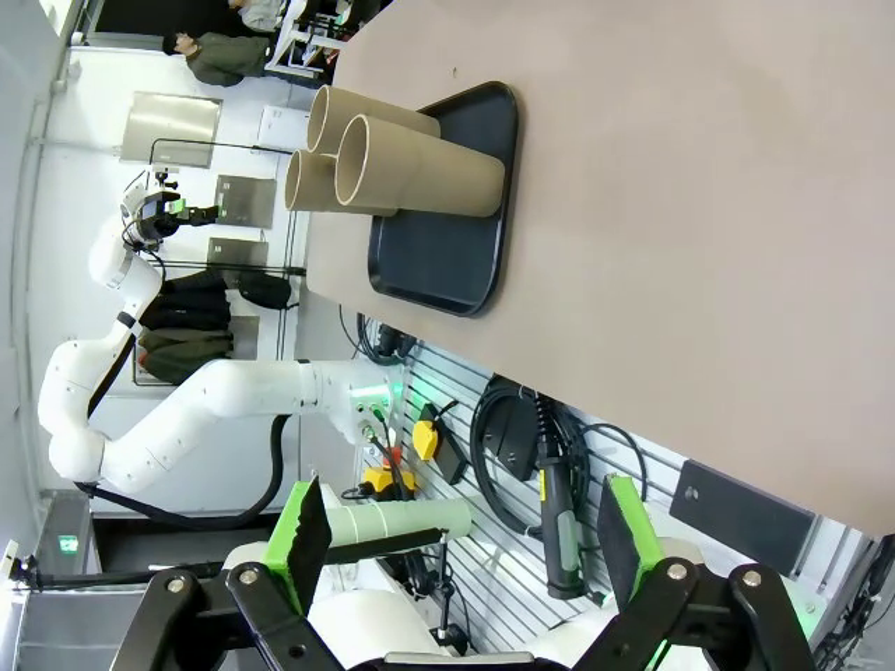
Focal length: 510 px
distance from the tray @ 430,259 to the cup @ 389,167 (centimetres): 22.0
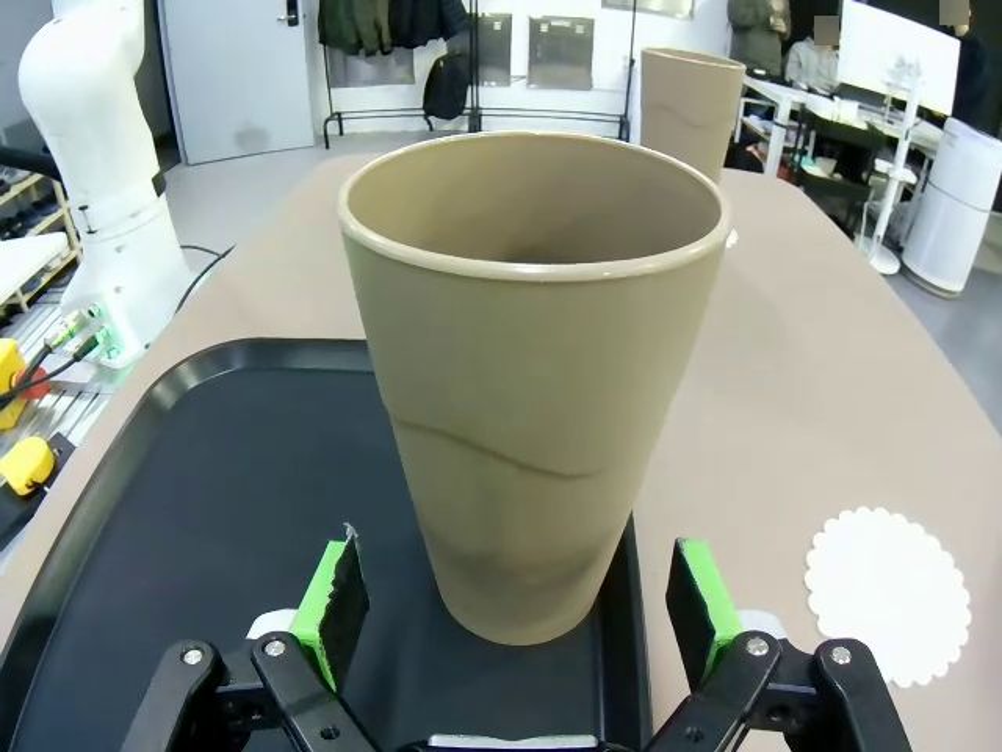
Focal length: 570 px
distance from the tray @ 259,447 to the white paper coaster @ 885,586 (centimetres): 31.4
